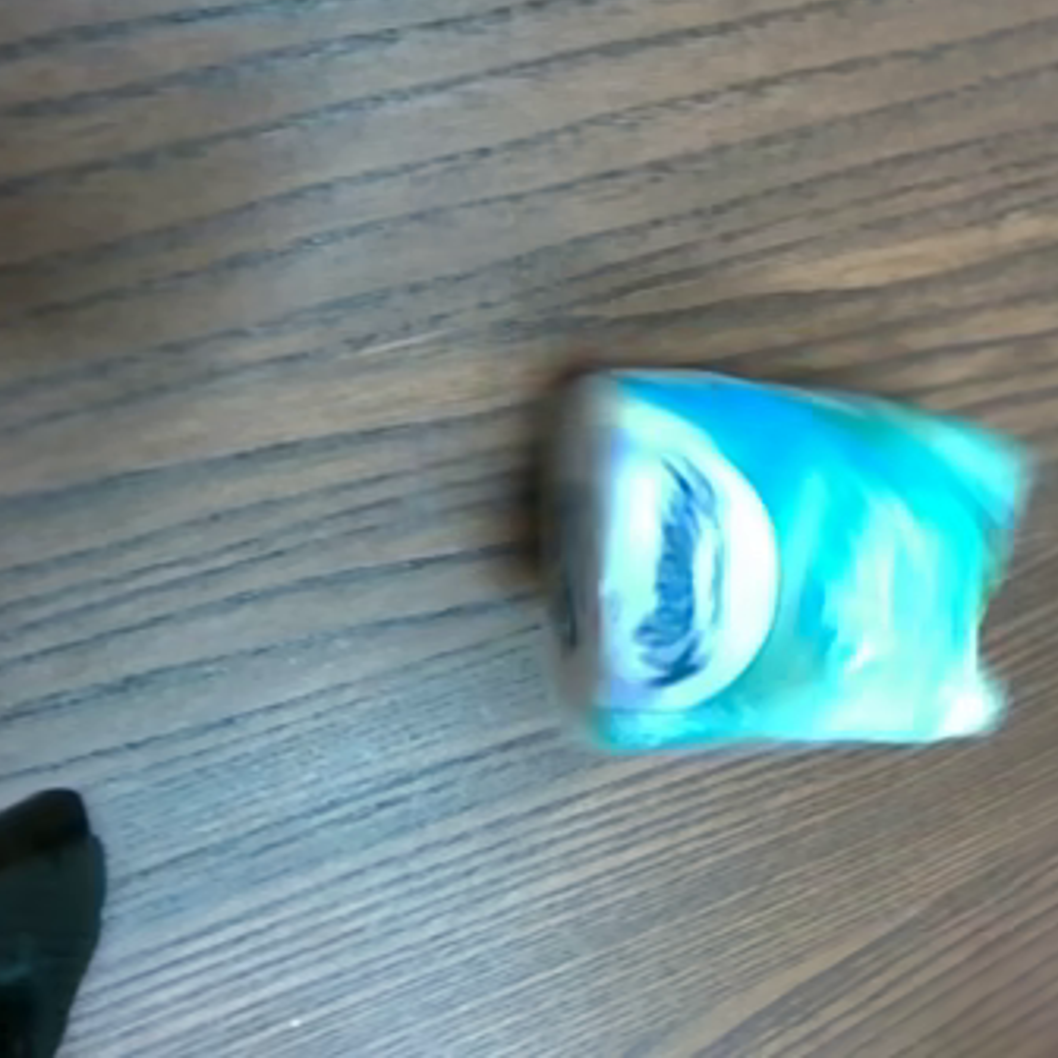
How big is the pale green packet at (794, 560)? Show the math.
Physical span ≈ 7.8 cm
Edge pixels: (552, 560), (1002, 560)
Span in pixels = 1002 − 552 = 450 px
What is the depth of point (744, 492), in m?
0.15
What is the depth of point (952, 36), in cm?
16.7
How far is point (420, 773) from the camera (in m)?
0.17
